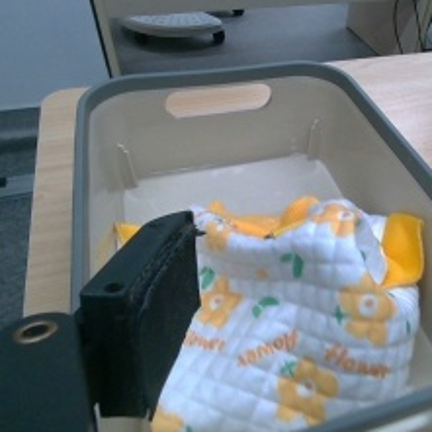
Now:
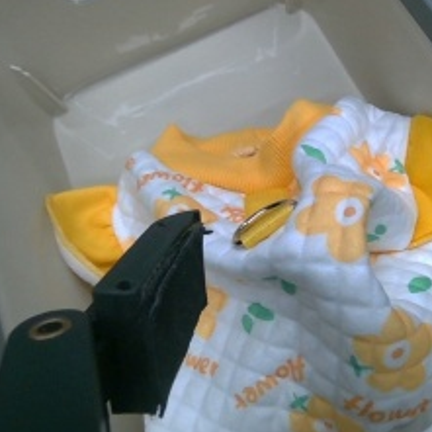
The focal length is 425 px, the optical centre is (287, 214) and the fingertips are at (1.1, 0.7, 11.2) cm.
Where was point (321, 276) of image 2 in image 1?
[324, 245]
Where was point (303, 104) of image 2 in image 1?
[313, 198]
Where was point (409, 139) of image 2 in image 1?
[385, 227]
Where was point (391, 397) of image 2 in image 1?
[361, 347]
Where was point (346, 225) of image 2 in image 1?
[343, 220]
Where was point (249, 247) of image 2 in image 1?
[276, 236]
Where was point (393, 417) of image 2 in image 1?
[361, 369]
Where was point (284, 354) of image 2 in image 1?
[283, 328]
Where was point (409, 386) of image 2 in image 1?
[374, 340]
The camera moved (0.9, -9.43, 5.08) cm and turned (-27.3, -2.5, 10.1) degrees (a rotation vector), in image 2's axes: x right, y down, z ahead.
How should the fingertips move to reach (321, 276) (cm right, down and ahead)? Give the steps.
Same point in image 1: (324, 245)
Lens distortion: small
With the camera's turn undone = (324, 245) rotated by (27.3, 2.5, -10.1) degrees = (333, 23)
Parallax in y = 23 - 276 = -253 px
Pixels from centre = 23 - 214 = -191 px
Depth = (focal length * move down - pixels from centre * move ahead) / parallax = (425 * (-9.43) - (-191) * 5.08) / (-253) = (-4007.75 - (-970.28)) / (-253) = -3037.47 / (-253) = 12.0 cm
Right of the camera = (x - centre x) * depth / focal length = (321 - 287) * 12.0 / 425 = 1.0 cm
Down from the camera = (y - centre y) * depth / focal length = (276 - 214) * 12.0 / 425 = 1.8 cm
From the fingertips = (right, down, depth) - fingertips = (1.0, 1.8, 12.0) - (1.1, 0.7, 11.2) = (-0.1, 1.1, 0.8) cm
Would the fingertips close on that exact spot? maybe
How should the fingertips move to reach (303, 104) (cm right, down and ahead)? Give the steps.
Same point in image 1: (313, 198)
Lens distortion: small
With the camera's turn undone = (313, 198) rotated by (27.3, 2.5, -10.1) degrees = (314, -33)
Parallax in y = -33 - 104 = -137 px
Pixels from centre = -33 - 214 = -247 px
Depth = (focal length * move down - pixels from centre * move ahead) / parallax = (425 * (-9.43) - (-247) * 5.08) / (-137) = (-4007.75 - (-1254.76)) / (-137) = -2752.99 / (-137) = 20.1 cm
Right of the camera = (x - centre x) * depth / focal length = (303 - 287) * 20.1 / 425 = 0.8 cm
Down from the camera = (y - centre y) * depth / focal length = (104 - 214) * 20.1 / 425 = -5.2 cm
From the fingertips = (right, down, depth) - fingertips = (0.8, -5.2, 20.1) - (1.1, 0.7, 11.2) = (-0.3, -5.9, 8.9) cm
Would the fingertips close on that exact spot? no
